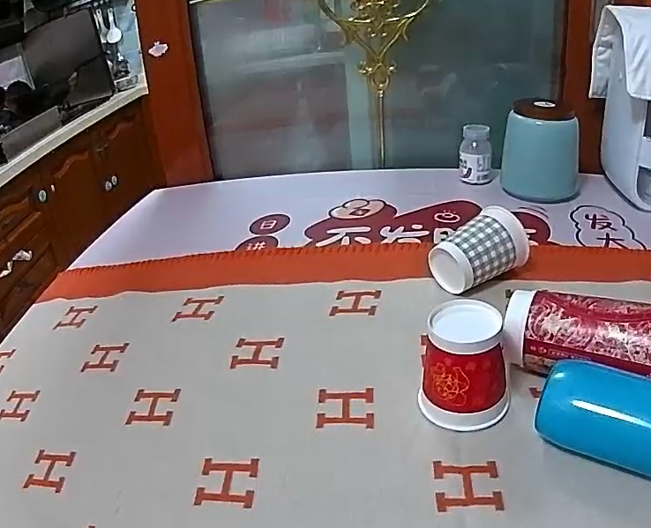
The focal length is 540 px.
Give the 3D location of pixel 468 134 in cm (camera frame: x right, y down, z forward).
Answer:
(20.5, -20.1, 78.3)

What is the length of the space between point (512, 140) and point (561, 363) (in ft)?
1.497

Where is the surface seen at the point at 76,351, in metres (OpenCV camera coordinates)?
(-0.279, 0.080, 0.554)

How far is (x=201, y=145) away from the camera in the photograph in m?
0.952

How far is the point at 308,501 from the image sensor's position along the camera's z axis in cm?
34.6

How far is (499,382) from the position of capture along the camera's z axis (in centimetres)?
37.2

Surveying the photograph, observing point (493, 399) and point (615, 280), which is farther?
point (615, 280)

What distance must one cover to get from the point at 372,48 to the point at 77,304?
0.588 metres

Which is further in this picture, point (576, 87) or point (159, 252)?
point (576, 87)

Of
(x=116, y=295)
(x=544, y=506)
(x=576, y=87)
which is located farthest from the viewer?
(x=576, y=87)

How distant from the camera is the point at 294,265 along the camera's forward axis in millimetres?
635

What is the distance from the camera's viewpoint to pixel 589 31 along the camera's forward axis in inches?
29.26

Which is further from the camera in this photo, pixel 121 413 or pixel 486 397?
pixel 121 413

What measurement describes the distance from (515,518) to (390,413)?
0.437ft

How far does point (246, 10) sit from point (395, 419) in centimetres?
73.8

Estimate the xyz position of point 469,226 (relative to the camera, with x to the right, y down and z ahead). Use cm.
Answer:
(14.5, -4.1, 54.3)

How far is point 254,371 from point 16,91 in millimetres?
2243

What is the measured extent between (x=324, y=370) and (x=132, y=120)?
213.6 centimetres

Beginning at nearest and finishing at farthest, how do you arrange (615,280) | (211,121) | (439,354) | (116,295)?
(439,354)
(615,280)
(116,295)
(211,121)

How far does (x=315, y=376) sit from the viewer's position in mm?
459

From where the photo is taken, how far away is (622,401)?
30.9 centimetres

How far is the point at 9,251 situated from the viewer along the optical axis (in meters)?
1.484

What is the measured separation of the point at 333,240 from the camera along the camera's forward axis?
686 millimetres
